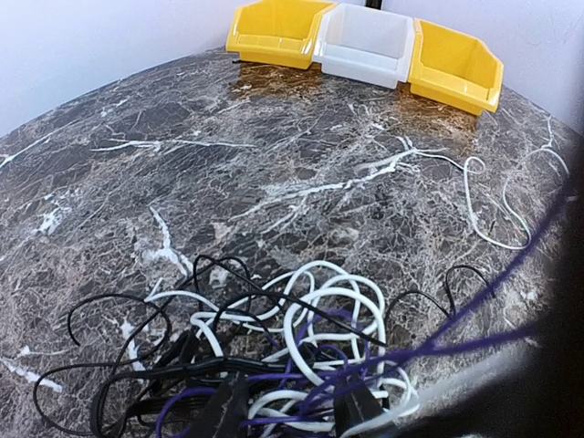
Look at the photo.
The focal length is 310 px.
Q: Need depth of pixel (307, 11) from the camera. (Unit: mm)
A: 446 mm.
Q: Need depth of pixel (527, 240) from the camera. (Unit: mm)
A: 212 mm.
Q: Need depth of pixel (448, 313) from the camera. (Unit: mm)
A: 173 mm.
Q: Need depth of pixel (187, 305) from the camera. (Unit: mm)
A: 173 mm.
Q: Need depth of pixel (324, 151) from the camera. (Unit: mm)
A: 273 mm.
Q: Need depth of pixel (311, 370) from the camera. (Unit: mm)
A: 142 mm.
